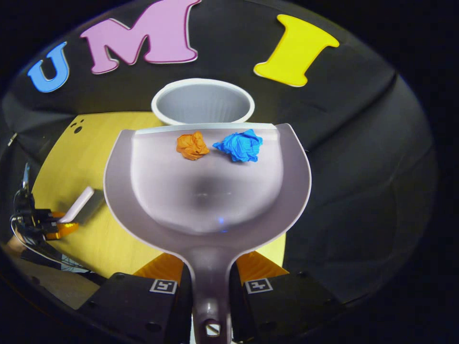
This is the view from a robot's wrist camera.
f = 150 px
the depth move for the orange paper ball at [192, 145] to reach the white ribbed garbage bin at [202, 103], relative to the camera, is farther
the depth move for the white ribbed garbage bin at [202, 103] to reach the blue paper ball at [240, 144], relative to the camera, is closer
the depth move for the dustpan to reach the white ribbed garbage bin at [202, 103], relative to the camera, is farther
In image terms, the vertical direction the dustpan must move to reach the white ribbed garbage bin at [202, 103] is up.
